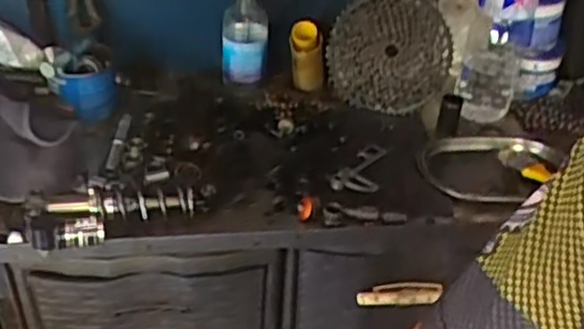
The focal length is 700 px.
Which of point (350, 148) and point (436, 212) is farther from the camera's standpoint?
point (350, 148)

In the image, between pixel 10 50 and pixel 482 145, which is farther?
pixel 10 50

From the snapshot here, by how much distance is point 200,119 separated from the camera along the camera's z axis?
1053 millimetres

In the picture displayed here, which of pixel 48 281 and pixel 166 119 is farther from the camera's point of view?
pixel 166 119

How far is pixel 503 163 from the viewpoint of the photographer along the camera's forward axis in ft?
3.239

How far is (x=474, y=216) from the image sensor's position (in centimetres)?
92.0

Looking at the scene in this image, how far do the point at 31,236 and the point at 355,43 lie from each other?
0.560 metres

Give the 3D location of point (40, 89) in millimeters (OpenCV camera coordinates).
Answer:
(-411, -123, 1139)

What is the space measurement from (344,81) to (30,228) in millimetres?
531

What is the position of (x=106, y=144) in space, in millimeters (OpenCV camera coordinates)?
(-287, -31, 1083)

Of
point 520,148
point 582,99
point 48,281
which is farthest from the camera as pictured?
point 582,99

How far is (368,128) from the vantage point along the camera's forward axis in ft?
3.497

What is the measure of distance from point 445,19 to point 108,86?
533 millimetres

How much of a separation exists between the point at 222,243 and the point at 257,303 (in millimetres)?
127

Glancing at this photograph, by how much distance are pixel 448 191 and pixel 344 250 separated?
0.539 feet

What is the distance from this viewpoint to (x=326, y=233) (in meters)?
0.871

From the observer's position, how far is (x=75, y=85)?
1.053 meters

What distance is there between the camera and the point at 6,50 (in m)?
1.144

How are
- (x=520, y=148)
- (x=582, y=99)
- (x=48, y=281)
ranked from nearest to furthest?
(x=48, y=281), (x=520, y=148), (x=582, y=99)

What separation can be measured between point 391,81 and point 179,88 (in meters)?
0.338

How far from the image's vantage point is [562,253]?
0.327 metres

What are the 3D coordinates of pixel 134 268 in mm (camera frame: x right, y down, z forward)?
(-200, 132, 884)

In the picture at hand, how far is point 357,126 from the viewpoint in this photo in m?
1.068
